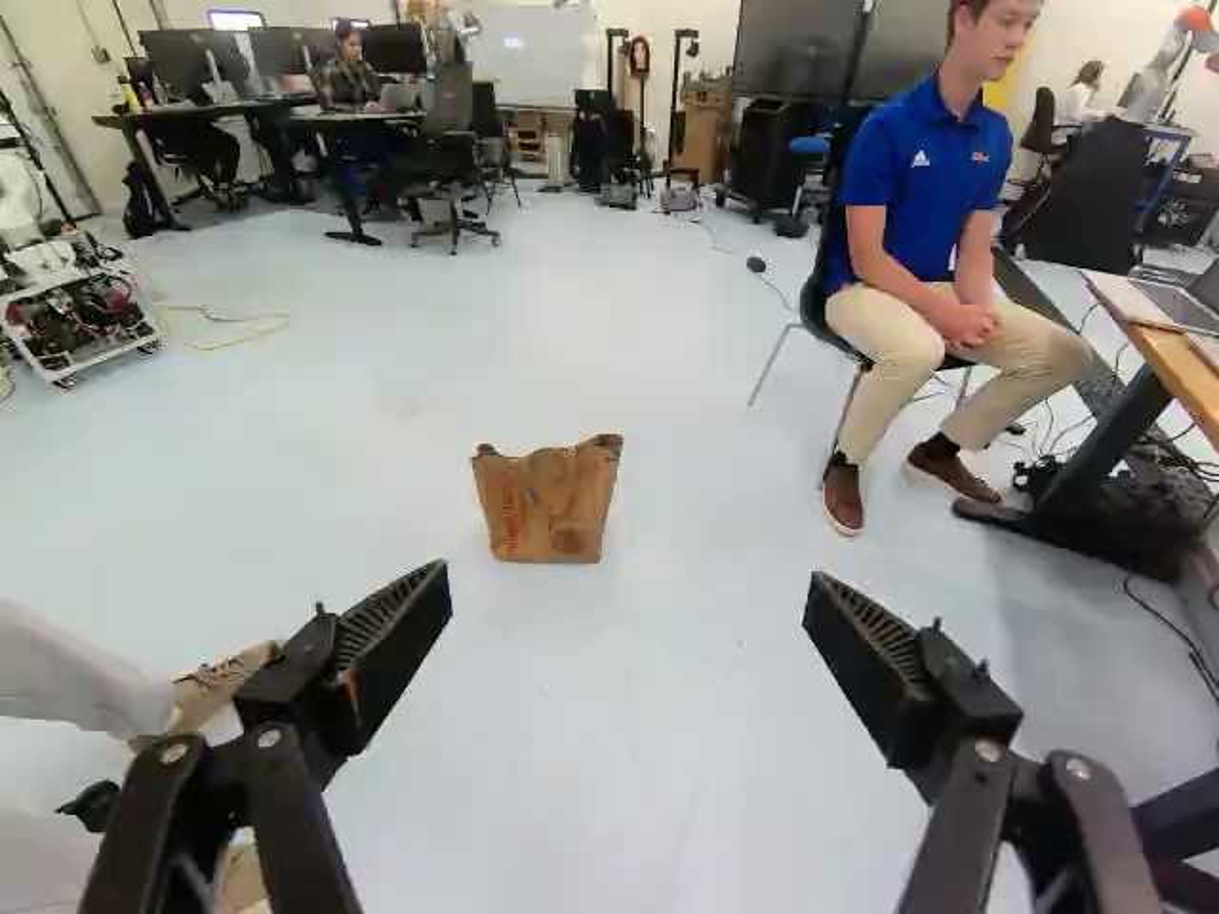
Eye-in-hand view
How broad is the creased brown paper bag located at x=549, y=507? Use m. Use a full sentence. The creased brown paper bag located at x=549, y=507 measures 0.305 meters across.
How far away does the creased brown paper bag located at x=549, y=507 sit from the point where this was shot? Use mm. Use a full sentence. The creased brown paper bag located at x=549, y=507 appears at a camera distance of 1089 millimeters.
